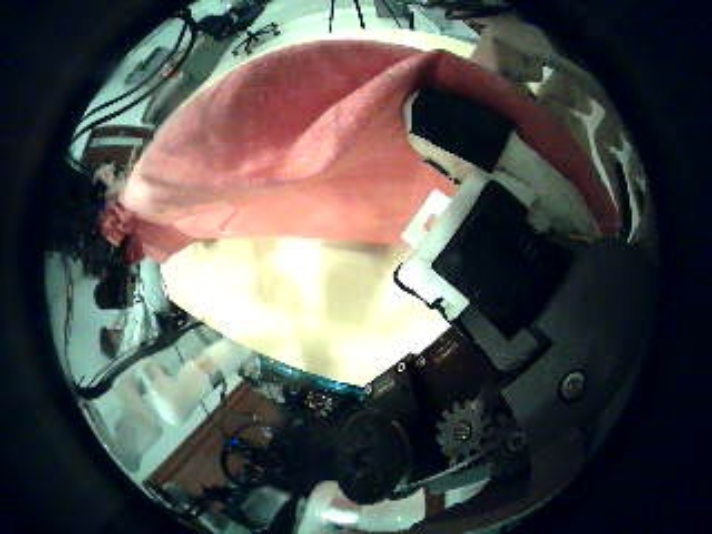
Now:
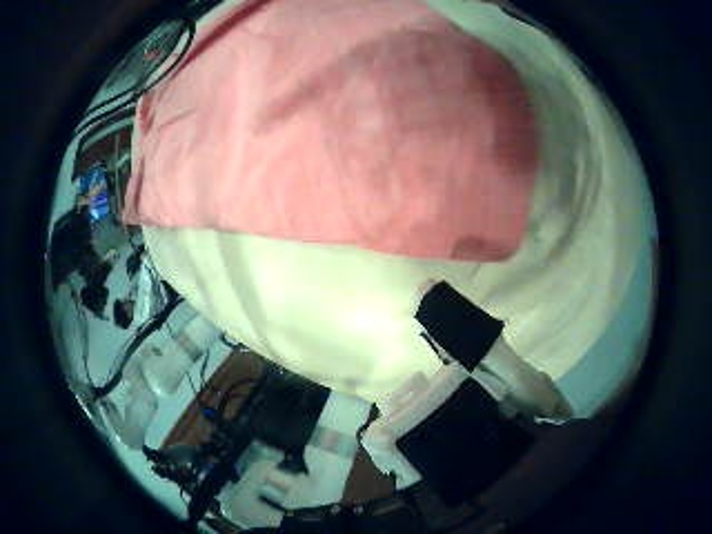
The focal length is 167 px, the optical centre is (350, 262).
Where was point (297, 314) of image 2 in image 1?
[382, 294]
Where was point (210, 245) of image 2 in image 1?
[299, 244]
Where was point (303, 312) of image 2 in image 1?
[389, 290]
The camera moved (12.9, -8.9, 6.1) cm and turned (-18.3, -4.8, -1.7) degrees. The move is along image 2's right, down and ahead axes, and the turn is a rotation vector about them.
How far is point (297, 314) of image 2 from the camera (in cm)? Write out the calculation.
In image 1: (382, 294)
Lens distortion: small
Without the rotation = (382, 294) rotated by (18.3, 4.8, 1.7) degrees = (396, 241)
Shift in x = 396 − 297 = 99 px
Pixels from centre = 396 − 350 = 46 px
Depth = (focal length × move right − pixels from centre × move ahead) / shift = (167 × 12.9 − 46 × 6.1) / 99 = (2154.3 − 280.6) / 99 = 1873.7 / 99 = 18.9 cm
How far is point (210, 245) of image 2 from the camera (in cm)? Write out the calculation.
In image 1: (299, 244)
Lens distortion: too large to triangulate
Depth ≈ 18.2 cm
